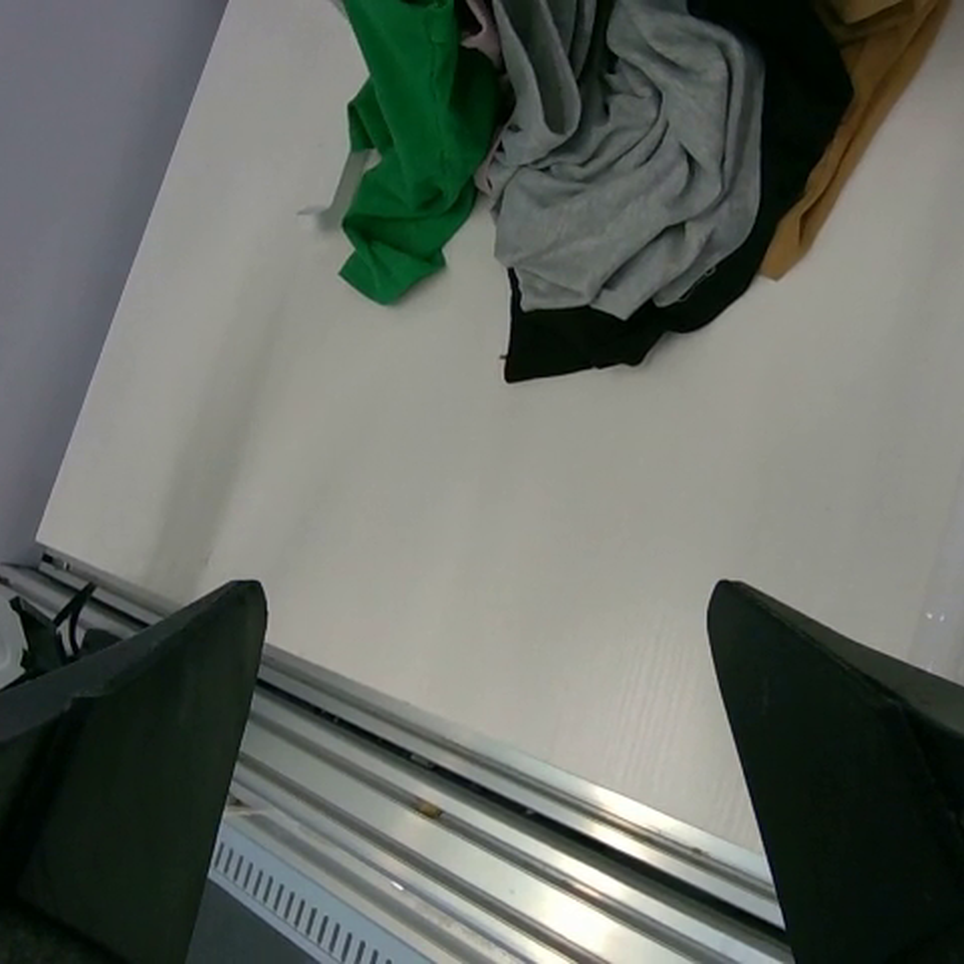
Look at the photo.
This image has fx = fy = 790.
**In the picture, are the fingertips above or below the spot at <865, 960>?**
Above.

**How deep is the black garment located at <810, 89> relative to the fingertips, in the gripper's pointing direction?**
0.351 metres.

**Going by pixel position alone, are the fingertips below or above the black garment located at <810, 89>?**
Below.

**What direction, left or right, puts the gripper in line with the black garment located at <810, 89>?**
Right.

